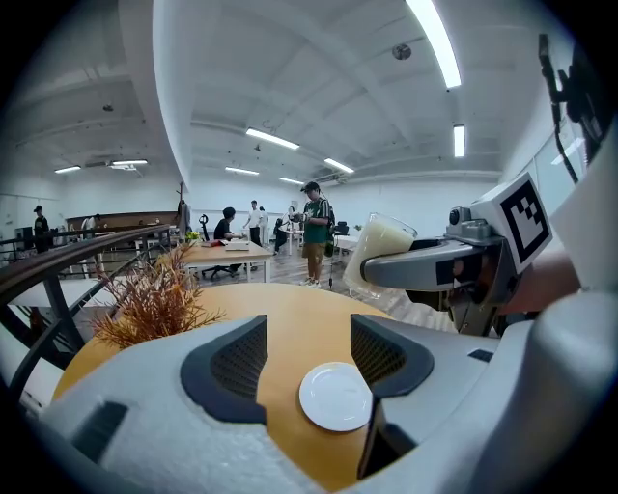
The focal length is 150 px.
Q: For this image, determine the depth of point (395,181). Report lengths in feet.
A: 14.8 ft
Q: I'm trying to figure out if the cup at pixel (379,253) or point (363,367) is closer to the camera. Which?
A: point (363,367)
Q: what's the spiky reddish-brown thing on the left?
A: A plant, possibly dried or artificial
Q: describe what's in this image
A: A wrist camera looks past gripper jaws at a round wooden table with a small white plate and a reddish-brown plant, while another robot gripper on the right holds a tilted cup of pale liquid and people stand or sit in the bright room behind.
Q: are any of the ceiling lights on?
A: Yes, several are lit
